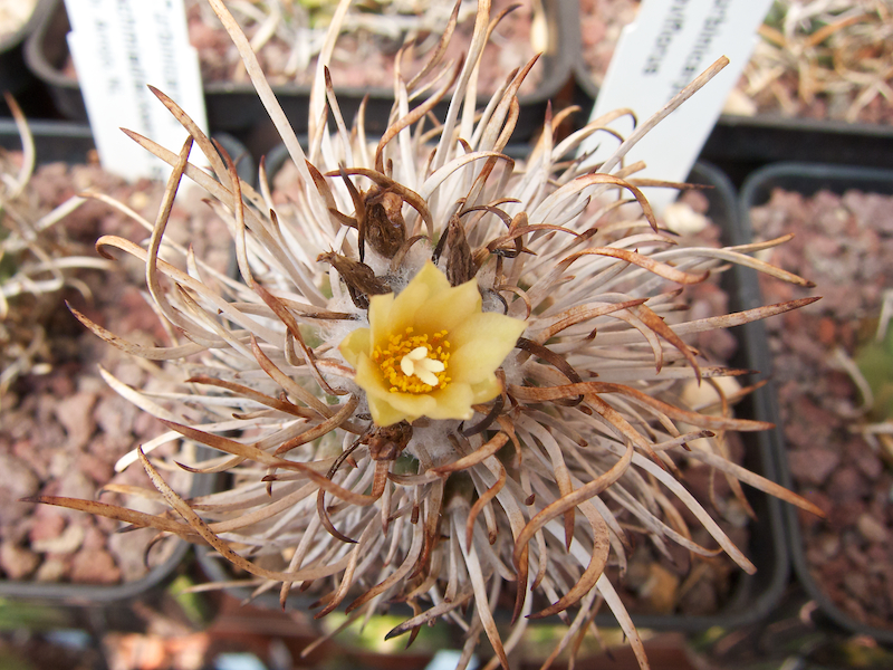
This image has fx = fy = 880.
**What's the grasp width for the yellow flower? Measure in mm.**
16

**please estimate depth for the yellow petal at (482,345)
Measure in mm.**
80

